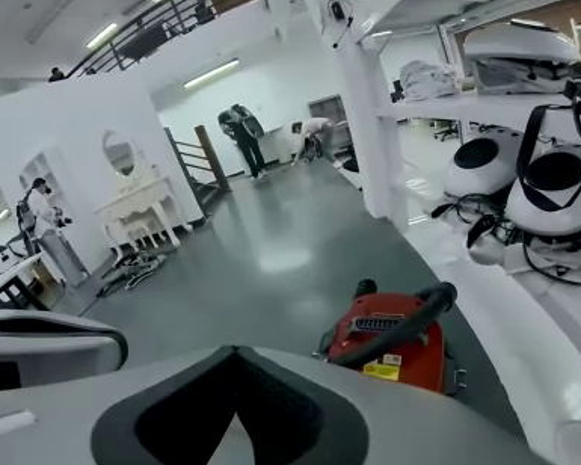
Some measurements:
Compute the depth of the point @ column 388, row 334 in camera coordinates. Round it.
0.3 metres
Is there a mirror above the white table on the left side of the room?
Yes, an oval one.
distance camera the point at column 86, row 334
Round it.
0.1 metres
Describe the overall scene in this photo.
This is a tilted, wide-angle view of a bright indoor workspace with white walls and a smooth grey floor. A few people are standing or bending over in the background, and white shelves on the right hold rounded white and black equipment. A red machine with a black hose sits on the floor near the front.
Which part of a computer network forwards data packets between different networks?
A router
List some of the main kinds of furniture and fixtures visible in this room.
Dressing table, stool, shelves, railings, ceiling lights
